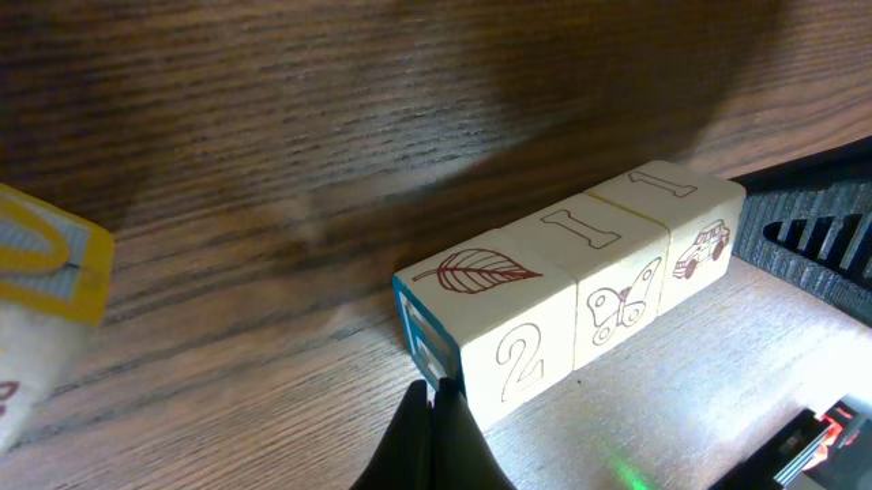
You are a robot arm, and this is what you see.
1. How wide is the pale wood block at pixel column 485, row 297 from the gripper's point of view?
4.1 cm
2. Give me the depth of the pale wood block at pixel column 485, row 297.
9.3 cm
